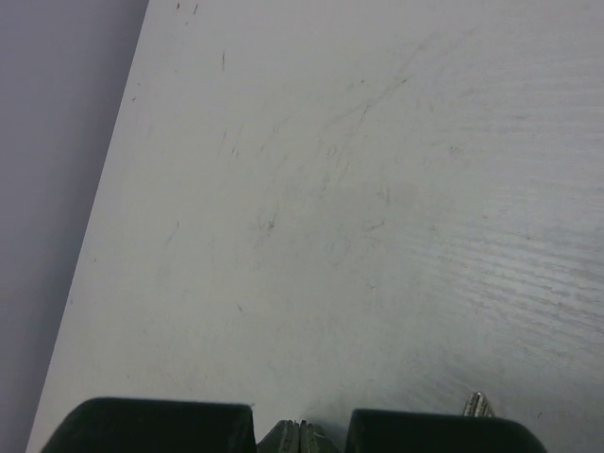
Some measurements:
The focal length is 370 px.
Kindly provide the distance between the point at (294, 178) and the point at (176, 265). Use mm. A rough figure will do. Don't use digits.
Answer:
one hundred fifteen millimetres
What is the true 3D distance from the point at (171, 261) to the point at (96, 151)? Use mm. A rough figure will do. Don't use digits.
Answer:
two hundred three millimetres
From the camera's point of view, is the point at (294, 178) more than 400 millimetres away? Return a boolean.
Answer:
false
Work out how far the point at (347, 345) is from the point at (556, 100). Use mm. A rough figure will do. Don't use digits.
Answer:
ninety-seven millimetres
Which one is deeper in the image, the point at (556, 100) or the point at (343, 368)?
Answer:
the point at (343, 368)
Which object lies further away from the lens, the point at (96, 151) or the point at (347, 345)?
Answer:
the point at (96, 151)
